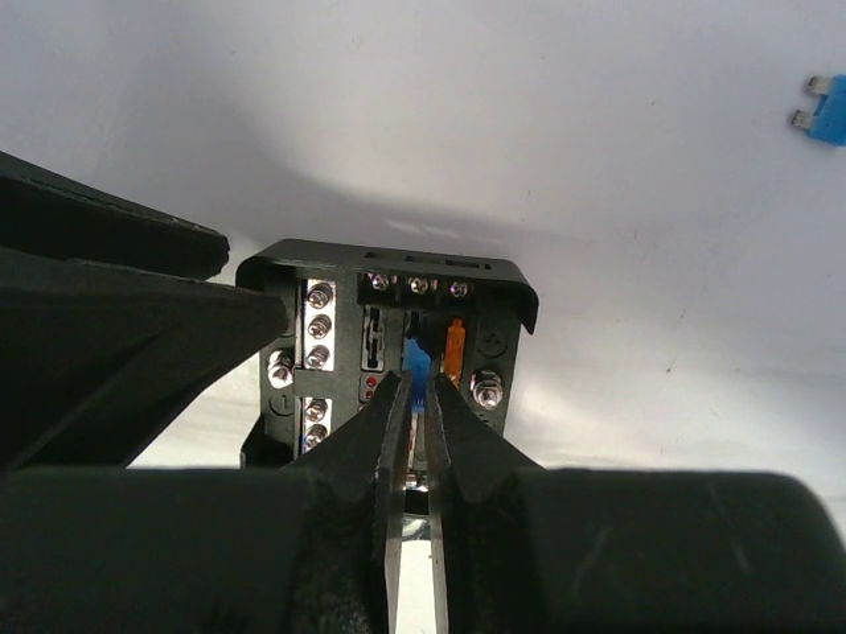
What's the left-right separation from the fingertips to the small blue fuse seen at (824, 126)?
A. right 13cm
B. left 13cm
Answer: A. right 13cm
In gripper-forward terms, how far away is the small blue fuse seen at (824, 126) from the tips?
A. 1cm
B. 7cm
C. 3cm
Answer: B. 7cm
